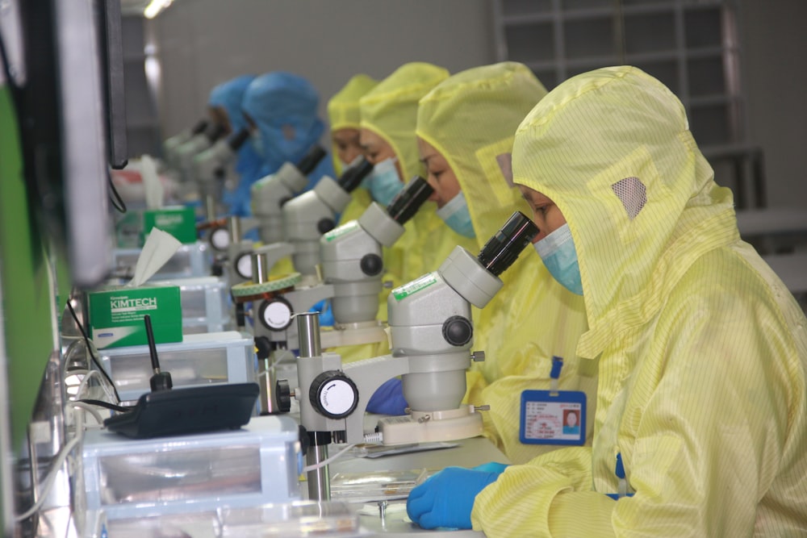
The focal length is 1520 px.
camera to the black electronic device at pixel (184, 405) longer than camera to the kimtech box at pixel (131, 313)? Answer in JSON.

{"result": false}

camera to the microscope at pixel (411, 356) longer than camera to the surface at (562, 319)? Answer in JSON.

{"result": false}

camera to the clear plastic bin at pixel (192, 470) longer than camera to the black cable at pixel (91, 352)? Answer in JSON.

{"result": false}

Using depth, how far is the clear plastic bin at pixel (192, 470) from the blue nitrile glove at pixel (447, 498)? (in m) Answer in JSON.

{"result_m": 0.4}

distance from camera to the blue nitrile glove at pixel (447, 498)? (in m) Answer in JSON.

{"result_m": 1.7}

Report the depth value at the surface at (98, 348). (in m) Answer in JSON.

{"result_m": 1.9}

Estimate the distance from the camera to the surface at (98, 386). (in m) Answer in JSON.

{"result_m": 1.8}

